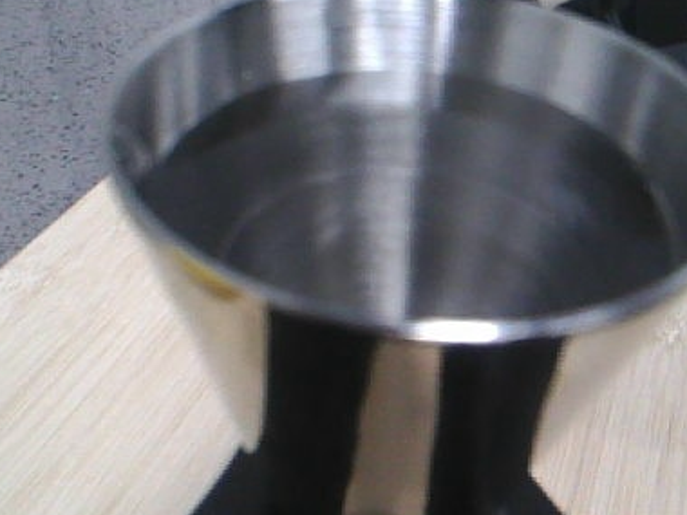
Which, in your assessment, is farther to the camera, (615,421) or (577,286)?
(615,421)

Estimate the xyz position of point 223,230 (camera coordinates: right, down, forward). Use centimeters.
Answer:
(-1.2, -0.3, 9.0)

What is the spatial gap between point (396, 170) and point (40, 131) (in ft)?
0.978

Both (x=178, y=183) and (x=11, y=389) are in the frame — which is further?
(x=11, y=389)

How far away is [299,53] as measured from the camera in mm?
92

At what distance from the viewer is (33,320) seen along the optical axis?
26.2 centimetres

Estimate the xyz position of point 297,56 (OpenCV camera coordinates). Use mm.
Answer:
(-5, -21, 92)

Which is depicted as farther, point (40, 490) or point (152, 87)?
point (40, 490)

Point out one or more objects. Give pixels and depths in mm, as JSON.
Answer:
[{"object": "steel jigger", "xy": [422, 183], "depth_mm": 100}]

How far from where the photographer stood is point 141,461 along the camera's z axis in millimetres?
229

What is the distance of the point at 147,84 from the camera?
7.8 cm

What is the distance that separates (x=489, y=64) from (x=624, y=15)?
15.7 centimetres

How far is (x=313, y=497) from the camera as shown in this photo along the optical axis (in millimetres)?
75

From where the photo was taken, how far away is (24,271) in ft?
0.905

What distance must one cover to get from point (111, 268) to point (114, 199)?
0.115 ft

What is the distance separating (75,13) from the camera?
44.3 cm

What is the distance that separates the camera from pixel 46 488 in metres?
0.222
